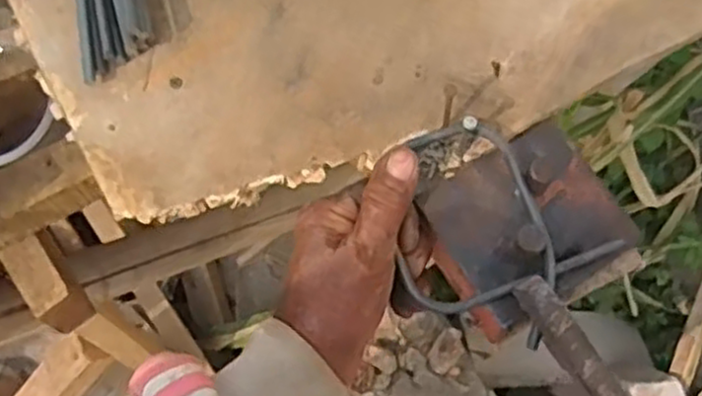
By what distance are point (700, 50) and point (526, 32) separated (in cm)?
79.9

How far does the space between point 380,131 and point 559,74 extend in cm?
11.5

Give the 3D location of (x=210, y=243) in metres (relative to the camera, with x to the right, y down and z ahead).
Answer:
(-0.138, 0.045, 0.742)

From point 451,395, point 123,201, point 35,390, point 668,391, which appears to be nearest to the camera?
point 123,201

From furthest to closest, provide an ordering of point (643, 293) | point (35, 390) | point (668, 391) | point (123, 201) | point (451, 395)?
point (643, 293) → point (668, 391) → point (451, 395) → point (35, 390) → point (123, 201)

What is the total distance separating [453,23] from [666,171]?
121.5 centimetres

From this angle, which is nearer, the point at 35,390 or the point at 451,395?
the point at 35,390

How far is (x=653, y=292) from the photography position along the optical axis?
1757mm

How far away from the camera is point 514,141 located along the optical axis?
443 mm

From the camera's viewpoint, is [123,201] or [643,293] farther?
[643,293]

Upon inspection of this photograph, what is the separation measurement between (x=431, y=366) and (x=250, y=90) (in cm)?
100.8

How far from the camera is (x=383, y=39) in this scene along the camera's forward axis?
467 millimetres

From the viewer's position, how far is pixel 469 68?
1.505ft

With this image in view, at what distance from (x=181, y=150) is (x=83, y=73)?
77 millimetres

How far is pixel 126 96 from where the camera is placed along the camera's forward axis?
456 millimetres

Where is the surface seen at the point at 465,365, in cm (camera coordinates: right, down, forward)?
(21.0, 30.7, 137.7)

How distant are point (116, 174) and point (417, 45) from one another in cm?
19.6

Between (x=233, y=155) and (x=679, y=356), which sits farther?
(x=679, y=356)

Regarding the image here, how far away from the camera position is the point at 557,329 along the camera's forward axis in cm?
37.1

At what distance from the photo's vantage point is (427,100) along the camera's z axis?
45.2 cm

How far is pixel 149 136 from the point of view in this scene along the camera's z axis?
0.447 m

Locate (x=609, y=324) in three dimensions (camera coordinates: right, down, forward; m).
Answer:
(0.610, 0.297, 1.772)

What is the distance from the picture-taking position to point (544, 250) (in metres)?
0.406
